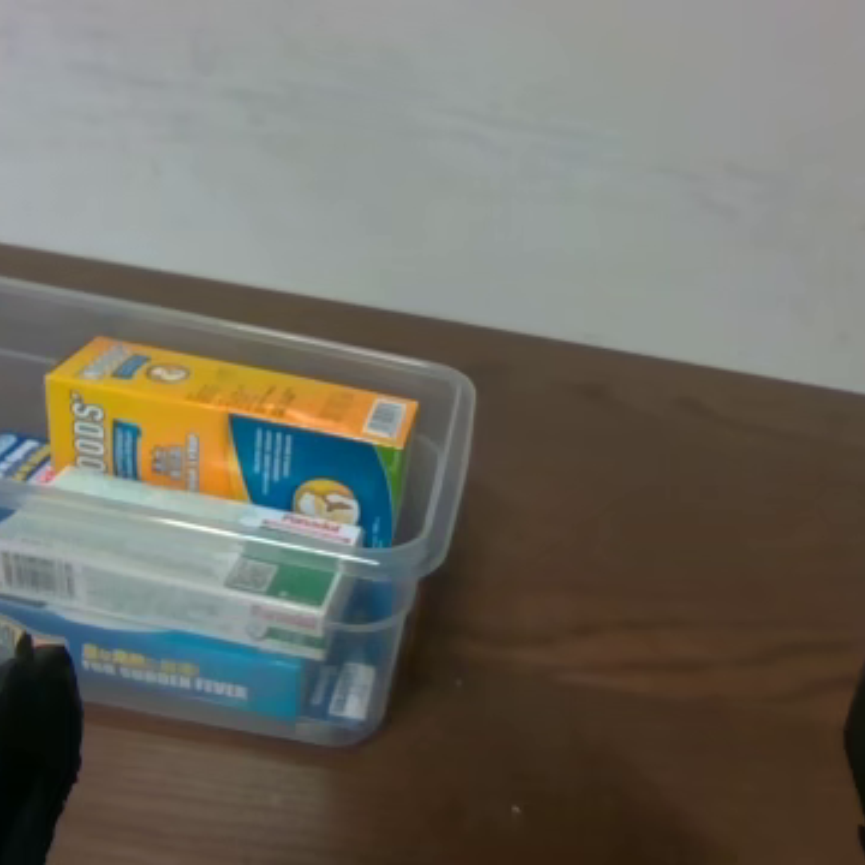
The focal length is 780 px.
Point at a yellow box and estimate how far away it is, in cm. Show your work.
Position in the image: (166, 419)
Edge pixels: (47, 399), (402, 475)
Apparent span = √((402 − 47)² + (475 − 399)²) = 363 px
True span ≈ 14.2 cm
Distance = focal length × true span / apparent span = 780 × 14.2 / 363 = 30.5 cm
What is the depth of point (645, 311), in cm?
61.0
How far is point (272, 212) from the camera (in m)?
0.584
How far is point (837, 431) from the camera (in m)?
0.576
